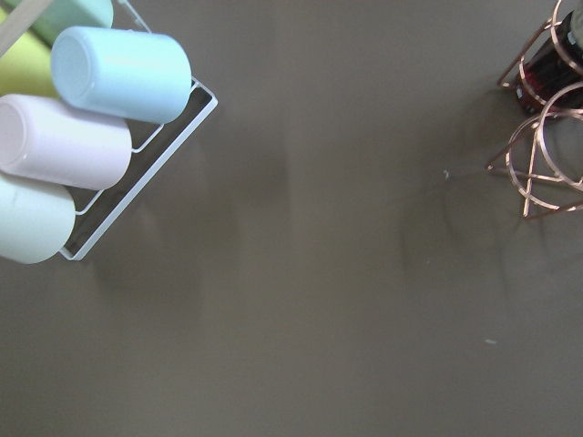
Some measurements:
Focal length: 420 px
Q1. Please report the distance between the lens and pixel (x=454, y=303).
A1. 0.402 meters.

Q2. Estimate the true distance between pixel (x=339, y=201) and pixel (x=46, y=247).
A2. 0.266 meters.

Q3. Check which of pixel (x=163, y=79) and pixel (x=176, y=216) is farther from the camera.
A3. Pixel (x=176, y=216).

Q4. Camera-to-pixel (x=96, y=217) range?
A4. 0.450 meters.

